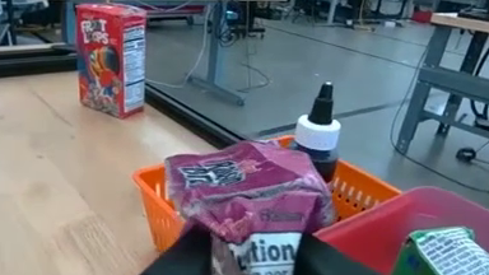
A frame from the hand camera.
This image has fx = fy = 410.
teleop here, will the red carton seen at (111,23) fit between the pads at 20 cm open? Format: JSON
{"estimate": true}
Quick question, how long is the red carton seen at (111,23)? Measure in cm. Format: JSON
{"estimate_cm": 12.3}
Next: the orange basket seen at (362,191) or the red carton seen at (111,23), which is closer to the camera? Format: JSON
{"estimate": "orange basket"}
